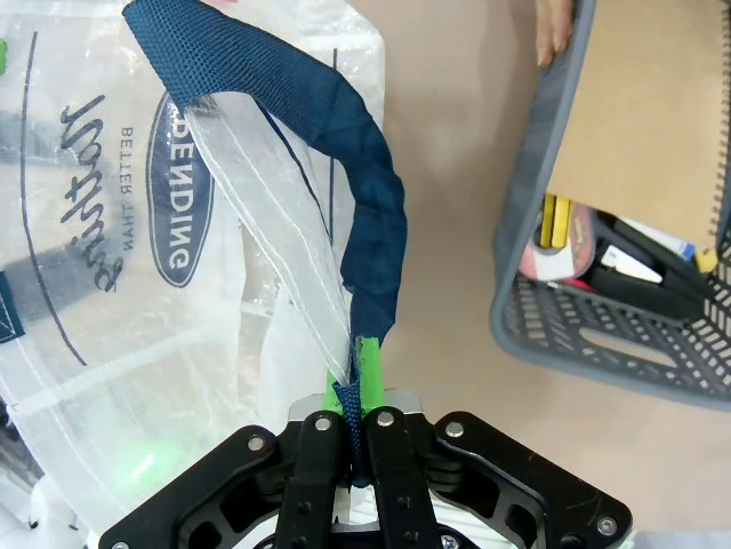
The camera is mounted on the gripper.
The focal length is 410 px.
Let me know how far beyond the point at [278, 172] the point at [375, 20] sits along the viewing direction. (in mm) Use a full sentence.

Taking the point at [278, 172] as the reference, the point at [375, 20] is farther away by 181 millimetres.

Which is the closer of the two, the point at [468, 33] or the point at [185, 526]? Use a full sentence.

In this photo, of the point at [468, 33] and the point at [185, 526], the one closer to the camera is the point at [185, 526].

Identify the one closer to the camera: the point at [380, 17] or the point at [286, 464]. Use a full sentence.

Checking the point at [380, 17] against the point at [286, 464], the one with less depth is the point at [286, 464].

